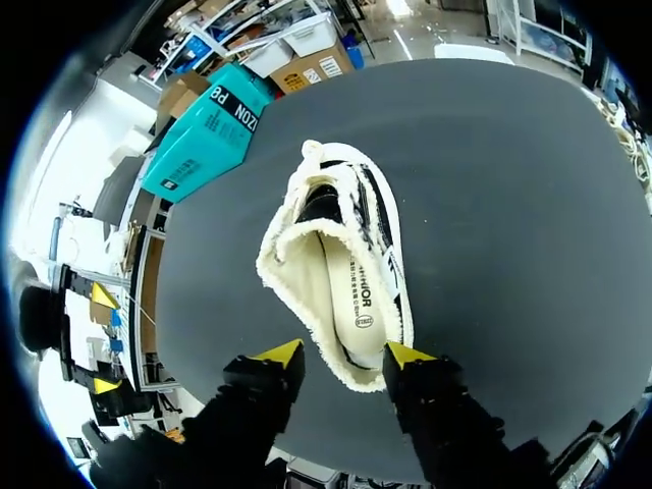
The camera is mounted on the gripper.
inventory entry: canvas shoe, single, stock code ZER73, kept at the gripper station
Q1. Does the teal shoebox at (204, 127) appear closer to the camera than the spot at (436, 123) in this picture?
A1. Nope

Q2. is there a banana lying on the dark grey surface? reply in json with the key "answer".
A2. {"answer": "no"}

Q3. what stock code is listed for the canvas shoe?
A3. the stock code listed is ZER73.

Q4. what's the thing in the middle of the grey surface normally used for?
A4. it's a shoe, so it's worn on the foot to protect it when walking.

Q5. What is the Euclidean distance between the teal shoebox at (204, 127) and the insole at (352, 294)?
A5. ~383 millimetres

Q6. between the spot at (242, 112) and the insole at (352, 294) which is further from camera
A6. The spot at (242, 112) is further away.

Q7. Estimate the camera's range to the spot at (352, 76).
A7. Close to 320 millimetres.

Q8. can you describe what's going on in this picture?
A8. a wide fisheye view looks down on a dark grey surface, with a gripper's two yellow-tipped fingers reaching in from the bottom. one item of footwear sits in front of them. around the edges there's a cluttered workspace with shelves, boxes and equipment.

